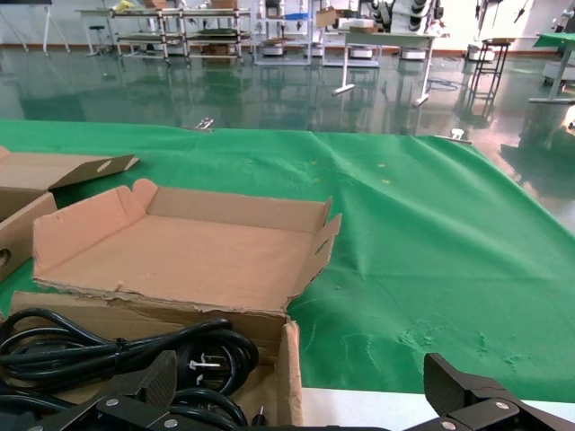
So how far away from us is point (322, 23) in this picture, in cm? Approximately 296.8 cm
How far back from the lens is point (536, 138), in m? Approximately 2.525 m
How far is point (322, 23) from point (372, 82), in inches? Approximately 37.5 in
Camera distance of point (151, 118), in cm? Approximately 296.8 cm
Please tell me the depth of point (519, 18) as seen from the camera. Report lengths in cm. Approximately 388.5 cm
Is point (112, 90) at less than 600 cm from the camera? Yes
